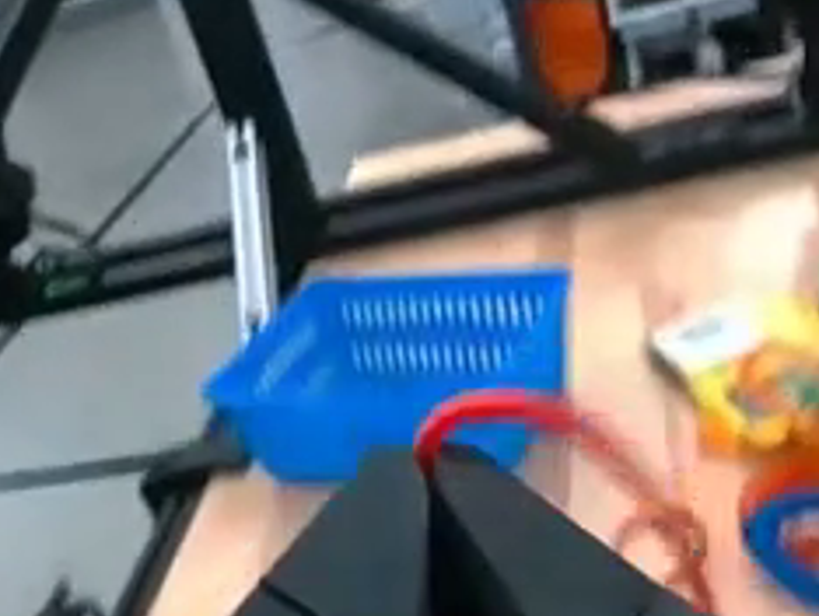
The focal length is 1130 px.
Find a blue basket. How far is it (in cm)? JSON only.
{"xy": [376, 344], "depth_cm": 60.7}
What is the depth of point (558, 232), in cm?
70.2
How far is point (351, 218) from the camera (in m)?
0.81
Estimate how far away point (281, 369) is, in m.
0.58
